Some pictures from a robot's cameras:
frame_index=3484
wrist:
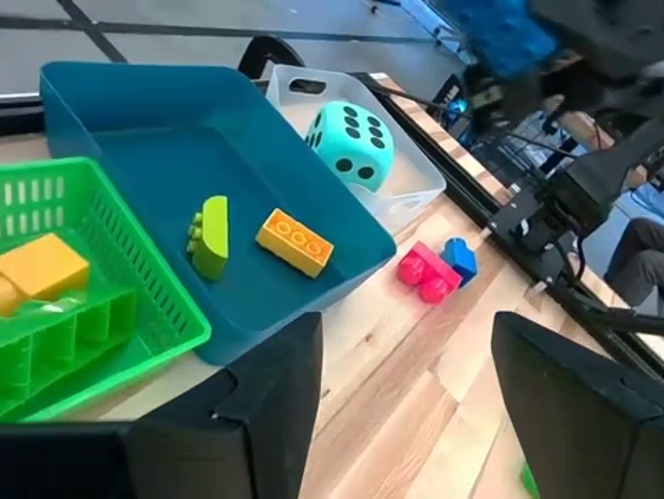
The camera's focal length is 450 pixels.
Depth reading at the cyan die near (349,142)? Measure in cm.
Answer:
Relative to the camera, the cyan die near (349,142) sits at a depth of 44.5 cm.
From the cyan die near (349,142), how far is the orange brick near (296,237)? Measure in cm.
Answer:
Measured in 3D, the distance from the cyan die near (349,142) to the orange brick near (296,237) is 11.2 cm.
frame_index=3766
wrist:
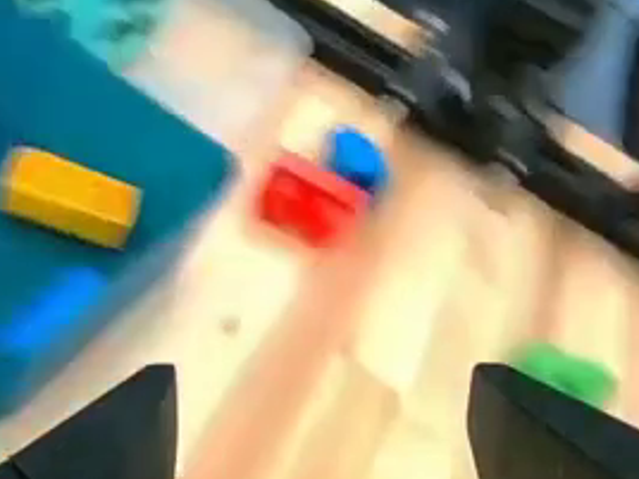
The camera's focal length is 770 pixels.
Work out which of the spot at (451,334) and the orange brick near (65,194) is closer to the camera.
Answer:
The nearer to the camera, of the spot at (451,334) and the orange brick near (65,194), is the orange brick near (65,194).
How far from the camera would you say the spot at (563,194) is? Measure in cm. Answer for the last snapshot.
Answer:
The distance from the camera to the spot at (563,194) is 66.6 cm.
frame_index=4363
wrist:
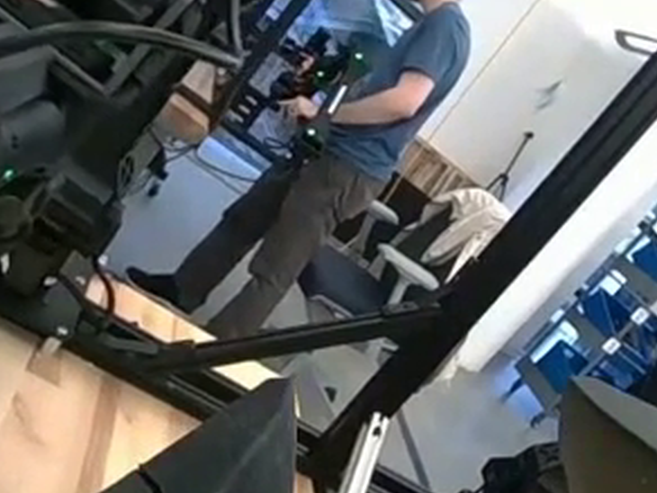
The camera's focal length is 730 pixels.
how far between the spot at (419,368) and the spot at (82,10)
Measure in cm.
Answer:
In the real scene, the spot at (419,368) and the spot at (82,10) are separated by 50.7 cm, point to point.
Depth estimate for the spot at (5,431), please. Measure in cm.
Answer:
The spot at (5,431) is at a depth of 55.3 cm.
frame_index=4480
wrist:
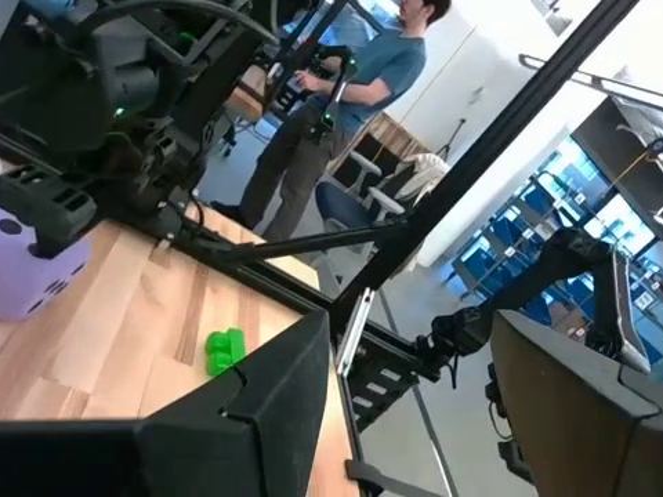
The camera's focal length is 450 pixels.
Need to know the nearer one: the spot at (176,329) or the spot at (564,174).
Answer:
Of the spot at (176,329) and the spot at (564,174), nearest the camera position is the spot at (176,329).
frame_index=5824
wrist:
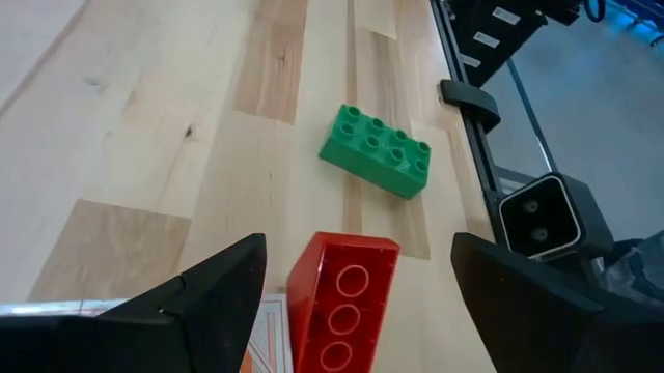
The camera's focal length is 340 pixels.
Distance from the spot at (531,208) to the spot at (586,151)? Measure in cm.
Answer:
In the real scene, the spot at (586,151) and the spot at (531,208) are separated by 225.1 cm, point to point.
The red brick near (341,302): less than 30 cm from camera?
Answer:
yes
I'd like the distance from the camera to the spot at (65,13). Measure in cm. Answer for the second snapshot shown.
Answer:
The camera sees the spot at (65,13) at a depth of 48.5 cm.
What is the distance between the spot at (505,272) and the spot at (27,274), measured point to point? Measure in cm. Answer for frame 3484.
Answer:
The spot at (505,272) and the spot at (27,274) sit about 52.9 cm from each other.
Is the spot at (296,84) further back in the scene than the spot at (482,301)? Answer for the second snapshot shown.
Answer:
yes
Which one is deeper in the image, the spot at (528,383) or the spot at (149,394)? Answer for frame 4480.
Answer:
For the spot at (149,394) versus the spot at (528,383), the deeper object is the spot at (149,394).
